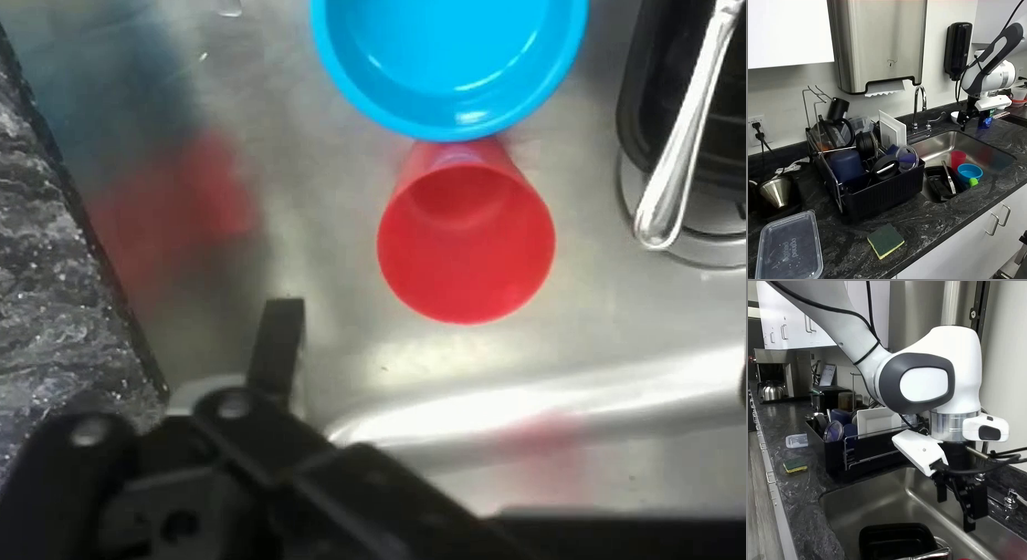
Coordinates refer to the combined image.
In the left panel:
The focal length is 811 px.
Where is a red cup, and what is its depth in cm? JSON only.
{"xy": [466, 244], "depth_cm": 40.1}
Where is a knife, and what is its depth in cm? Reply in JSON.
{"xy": [703, 93], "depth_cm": 36.4}
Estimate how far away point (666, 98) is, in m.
0.374
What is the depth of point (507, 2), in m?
0.374
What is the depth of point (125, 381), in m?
0.325
